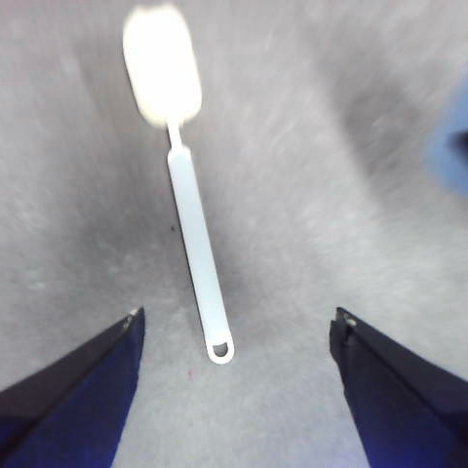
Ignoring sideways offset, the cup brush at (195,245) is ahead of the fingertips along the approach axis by 19.0 centimetres.
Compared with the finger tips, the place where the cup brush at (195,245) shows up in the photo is higher.
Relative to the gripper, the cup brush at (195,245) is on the left.
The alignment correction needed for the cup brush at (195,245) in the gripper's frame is 3.3 centimetres to the left and 5.1 centimetres down.
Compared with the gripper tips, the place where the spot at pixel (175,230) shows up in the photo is higher.
